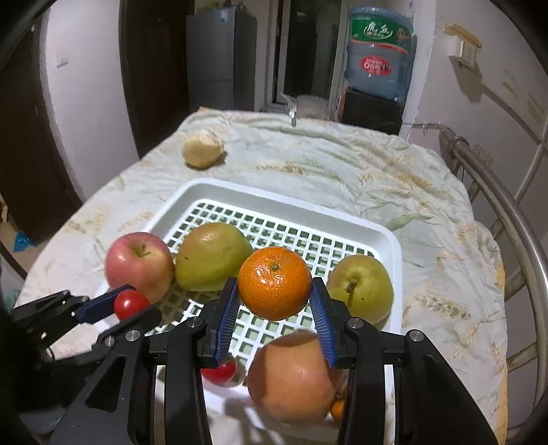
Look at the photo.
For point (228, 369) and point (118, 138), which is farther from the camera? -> Point (118, 138) is more distant.
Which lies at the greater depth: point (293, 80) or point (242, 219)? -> Probably point (293, 80).
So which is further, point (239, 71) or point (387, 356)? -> That's point (239, 71).
